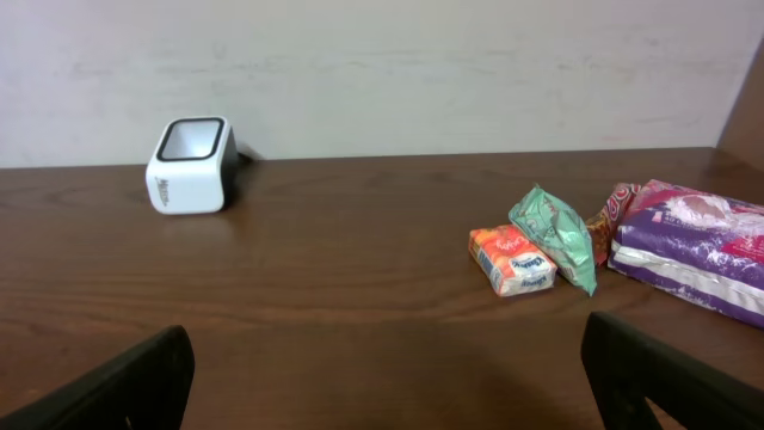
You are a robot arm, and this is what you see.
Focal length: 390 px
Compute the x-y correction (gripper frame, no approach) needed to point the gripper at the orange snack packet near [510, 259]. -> To line the gripper up with the orange snack packet near [510, 259] in its own frame, it should move 11.7 cm to the right and 11.2 cm down.
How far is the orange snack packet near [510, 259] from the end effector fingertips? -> Close to 28.1 cm.
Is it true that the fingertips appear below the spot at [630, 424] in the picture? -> No.
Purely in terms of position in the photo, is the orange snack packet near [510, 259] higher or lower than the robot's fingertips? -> The orange snack packet near [510, 259] is higher in the photo.
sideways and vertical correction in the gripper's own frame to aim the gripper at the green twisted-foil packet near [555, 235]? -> It's 15.7 cm to the right and 9.1 cm down in the gripper's frame.
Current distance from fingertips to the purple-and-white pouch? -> 34.1 cm.
